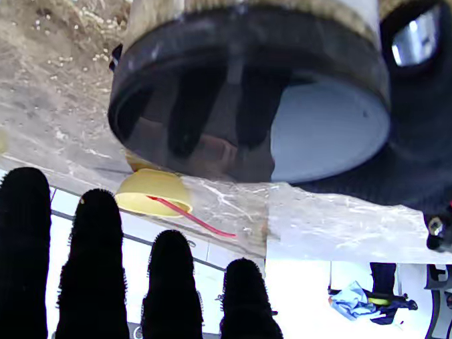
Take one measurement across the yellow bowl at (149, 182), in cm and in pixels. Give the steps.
Real size: about 8.2 cm
Edge pixels: (120, 186), (190, 200)
Size in pixels = sqrt((190 - 120)^2 + (200 - 186)^2) = 71 px
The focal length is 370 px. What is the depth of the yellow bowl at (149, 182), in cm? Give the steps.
Distance = focal length * real size / size in pixels = 370 * 8.2 / 71 = 42.7 cm
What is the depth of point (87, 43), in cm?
23.0
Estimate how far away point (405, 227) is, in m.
0.508
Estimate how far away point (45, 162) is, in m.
0.473
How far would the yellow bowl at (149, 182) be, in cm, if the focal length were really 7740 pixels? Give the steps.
Distance = focal length * real size / size in pixels = 7740 * 8.2 / 71 = 893.9 cm
